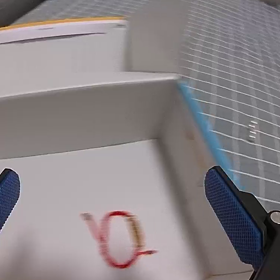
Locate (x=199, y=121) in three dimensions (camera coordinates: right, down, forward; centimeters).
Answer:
(6.3, -1.8, 23.8)

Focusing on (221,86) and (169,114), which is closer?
(169,114)

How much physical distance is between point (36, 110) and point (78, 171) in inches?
4.26

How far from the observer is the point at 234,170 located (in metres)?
0.351

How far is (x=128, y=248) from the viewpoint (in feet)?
0.859

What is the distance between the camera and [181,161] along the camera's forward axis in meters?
0.299

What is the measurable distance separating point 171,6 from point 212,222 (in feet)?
0.883

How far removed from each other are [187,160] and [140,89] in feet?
0.339

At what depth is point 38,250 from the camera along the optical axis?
0.239m

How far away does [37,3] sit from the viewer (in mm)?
709

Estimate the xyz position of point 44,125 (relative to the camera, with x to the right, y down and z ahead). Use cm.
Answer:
(-11.6, -1.6, 26.4)

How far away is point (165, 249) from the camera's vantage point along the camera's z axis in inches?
10.52

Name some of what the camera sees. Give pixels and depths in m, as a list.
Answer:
- open white cardboard box (46,102): 0.236 m

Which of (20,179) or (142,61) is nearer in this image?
(20,179)

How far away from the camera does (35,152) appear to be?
30.2 centimetres

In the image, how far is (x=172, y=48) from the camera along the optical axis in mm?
279

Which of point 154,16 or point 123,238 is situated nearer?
point 123,238

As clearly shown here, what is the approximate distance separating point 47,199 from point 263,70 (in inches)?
25.00
